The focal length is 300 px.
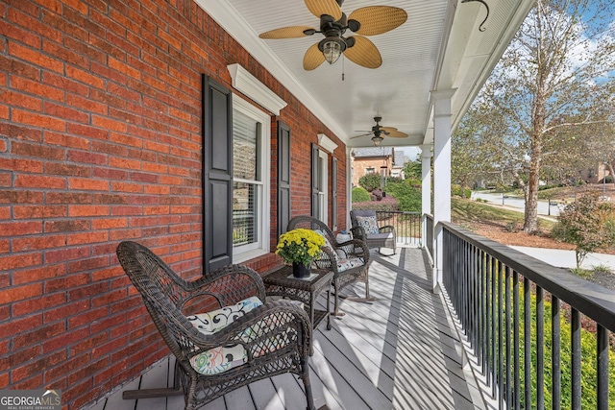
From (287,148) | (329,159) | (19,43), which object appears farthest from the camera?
(329,159)

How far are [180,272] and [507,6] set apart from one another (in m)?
2.92

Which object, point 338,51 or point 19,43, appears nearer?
point 19,43

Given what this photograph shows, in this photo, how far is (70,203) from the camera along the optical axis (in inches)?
55.9

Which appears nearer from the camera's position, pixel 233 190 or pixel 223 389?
pixel 223 389

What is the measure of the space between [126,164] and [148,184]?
0.19 metres

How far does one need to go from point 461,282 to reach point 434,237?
1.32 meters

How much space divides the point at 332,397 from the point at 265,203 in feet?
7.52

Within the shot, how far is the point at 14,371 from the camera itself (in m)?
1.22

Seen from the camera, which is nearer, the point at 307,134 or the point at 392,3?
the point at 392,3

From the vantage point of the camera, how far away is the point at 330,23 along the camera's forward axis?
1.96m

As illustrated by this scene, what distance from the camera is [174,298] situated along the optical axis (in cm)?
172

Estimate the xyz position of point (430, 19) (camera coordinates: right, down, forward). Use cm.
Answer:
(107, -161, 259)

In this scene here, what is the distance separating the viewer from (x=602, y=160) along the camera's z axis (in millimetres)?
7340

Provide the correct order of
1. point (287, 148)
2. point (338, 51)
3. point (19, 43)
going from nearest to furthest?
point (19, 43), point (338, 51), point (287, 148)

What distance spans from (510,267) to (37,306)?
2.05 meters

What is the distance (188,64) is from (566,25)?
10086 millimetres

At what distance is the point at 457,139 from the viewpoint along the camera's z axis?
12156mm

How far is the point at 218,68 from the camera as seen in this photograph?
2527mm

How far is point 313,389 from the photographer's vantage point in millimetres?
1755

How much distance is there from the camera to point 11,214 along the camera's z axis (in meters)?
1.21

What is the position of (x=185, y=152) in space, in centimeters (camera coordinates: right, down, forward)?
(-88, -38, 216)

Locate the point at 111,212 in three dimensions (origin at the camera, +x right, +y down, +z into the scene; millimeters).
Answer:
(-1062, 42, 1623)
